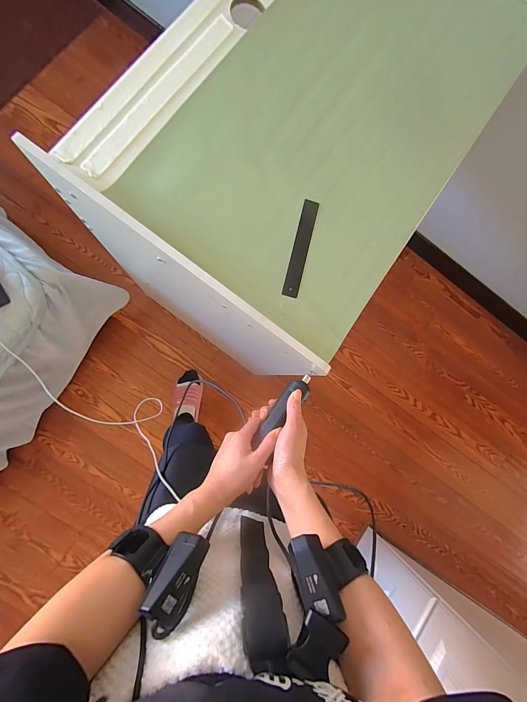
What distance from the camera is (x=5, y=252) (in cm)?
66.4

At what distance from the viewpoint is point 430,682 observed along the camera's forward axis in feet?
0.819

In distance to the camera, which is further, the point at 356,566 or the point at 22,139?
the point at 22,139

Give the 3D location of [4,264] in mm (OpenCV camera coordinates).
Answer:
(-545, -183, 663)

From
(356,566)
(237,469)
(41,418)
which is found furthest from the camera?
(41,418)

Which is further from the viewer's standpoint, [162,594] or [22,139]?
[22,139]

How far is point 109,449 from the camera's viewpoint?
1091 millimetres

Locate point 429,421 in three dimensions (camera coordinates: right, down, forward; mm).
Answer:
(670, 285, 1272)

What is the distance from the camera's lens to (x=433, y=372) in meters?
1.287

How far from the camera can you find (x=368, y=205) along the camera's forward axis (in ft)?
1.678

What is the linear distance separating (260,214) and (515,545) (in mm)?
1666

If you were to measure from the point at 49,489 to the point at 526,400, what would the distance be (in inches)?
73.70

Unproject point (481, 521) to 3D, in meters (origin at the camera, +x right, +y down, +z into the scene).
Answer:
(0.883, 0.694, 1.280)

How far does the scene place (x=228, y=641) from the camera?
263 mm

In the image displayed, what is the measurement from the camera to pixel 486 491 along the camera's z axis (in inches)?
50.63

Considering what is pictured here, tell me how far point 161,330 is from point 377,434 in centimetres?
92.2

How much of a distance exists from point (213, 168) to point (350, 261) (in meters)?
0.254

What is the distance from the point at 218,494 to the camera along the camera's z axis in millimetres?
375

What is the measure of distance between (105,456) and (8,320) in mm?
604

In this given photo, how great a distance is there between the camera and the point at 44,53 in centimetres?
126.0

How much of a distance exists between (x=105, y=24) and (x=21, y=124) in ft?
1.665

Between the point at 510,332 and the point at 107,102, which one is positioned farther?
the point at 510,332

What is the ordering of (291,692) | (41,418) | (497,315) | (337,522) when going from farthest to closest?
1. (497,315)
2. (337,522)
3. (41,418)
4. (291,692)
